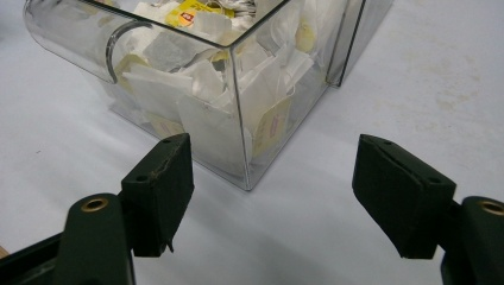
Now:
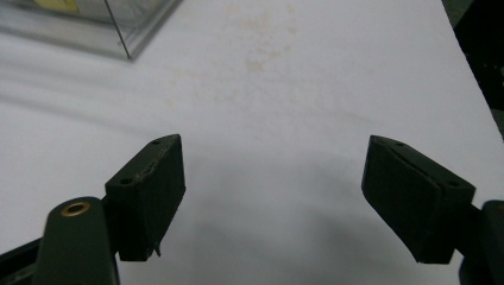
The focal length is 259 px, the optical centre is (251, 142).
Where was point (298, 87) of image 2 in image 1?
[494, 129]
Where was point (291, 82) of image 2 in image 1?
[486, 124]
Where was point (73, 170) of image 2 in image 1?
[312, 162]
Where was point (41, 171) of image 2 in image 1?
[289, 159]
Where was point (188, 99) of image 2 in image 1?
[392, 124]
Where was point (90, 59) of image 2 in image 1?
hidden
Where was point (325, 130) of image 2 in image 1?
out of view
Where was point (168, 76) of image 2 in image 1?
[370, 103]
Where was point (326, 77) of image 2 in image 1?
out of view
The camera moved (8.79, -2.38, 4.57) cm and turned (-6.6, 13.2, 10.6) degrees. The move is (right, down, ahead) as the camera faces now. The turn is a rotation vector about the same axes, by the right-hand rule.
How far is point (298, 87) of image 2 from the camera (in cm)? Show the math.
Match in image 1: (494, 129)
Lens distortion: small
With the camera's turn undone = (494, 129) rotated by (6.6, -13.2, -10.6) degrees = (396, 70)
Shift in x = 396 - 298 = 98 px
Pixels from centre = 396 - 251 = 145 px
Depth = (focal length * move right - pixels from centre * move ahead) / shift = (259 * 8.79 - 145 * 4.57) / 98 = (2276.61 - 662.65) / 98 = 1613.96 / 98 = 16.5 cm
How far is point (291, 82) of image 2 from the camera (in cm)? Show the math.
Match in image 1: (486, 124)
Lens distortion: small
With the camera's turn undone = (486, 124) rotated by (6.6, -13.2, -10.6) degrees = (390, 66)
Shift in x = 390 - 291 = 99 px
Pixels from centre = 390 - 251 = 139 px
Depth = (focal length * move right - pixels from centre * move ahead) / shift = (259 * 8.79 - 139 * 4.57) / 99 = (2276.61 - 635.23) / 99 = 1641.38 / 99 = 16.6 cm
